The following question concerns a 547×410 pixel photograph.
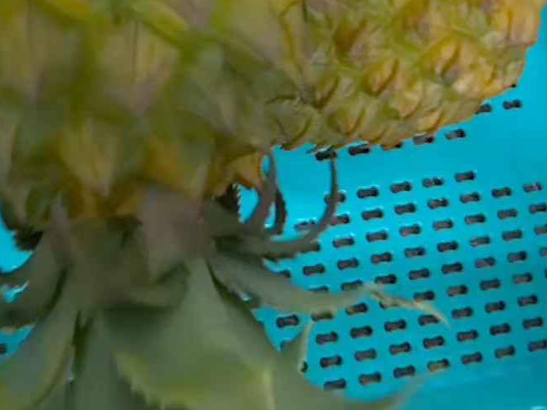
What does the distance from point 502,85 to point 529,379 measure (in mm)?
131

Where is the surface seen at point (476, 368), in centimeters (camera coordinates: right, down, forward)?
(8.2, 6.4, 26.6)

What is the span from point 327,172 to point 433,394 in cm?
9.7

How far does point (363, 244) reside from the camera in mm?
258

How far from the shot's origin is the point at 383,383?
9.96 inches

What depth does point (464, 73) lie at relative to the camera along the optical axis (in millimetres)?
185

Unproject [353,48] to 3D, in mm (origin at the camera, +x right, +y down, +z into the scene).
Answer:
(21, -42, 167)

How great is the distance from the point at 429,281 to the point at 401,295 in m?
0.014

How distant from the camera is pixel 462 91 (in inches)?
7.56

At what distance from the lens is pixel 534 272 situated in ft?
0.913

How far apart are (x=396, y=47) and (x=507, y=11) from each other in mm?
35

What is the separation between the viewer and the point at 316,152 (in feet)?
0.826

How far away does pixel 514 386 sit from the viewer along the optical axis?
0.871ft

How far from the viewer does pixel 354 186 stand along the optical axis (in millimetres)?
260

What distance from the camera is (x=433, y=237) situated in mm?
267

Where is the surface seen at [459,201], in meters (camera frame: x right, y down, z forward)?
(0.078, -0.002, 0.273)
